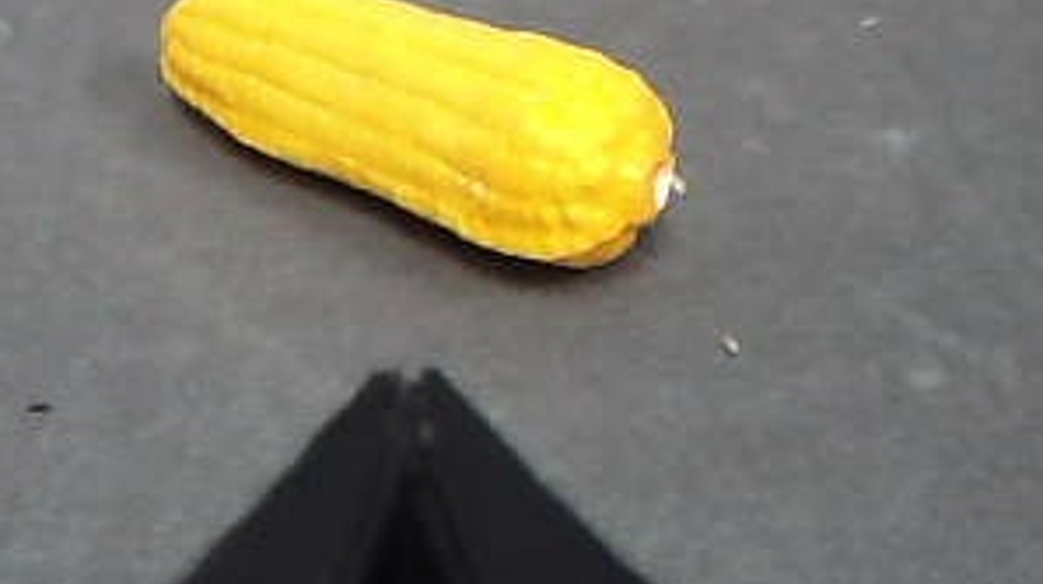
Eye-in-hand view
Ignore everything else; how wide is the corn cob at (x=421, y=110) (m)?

0.042

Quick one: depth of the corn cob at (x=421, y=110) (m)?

0.321

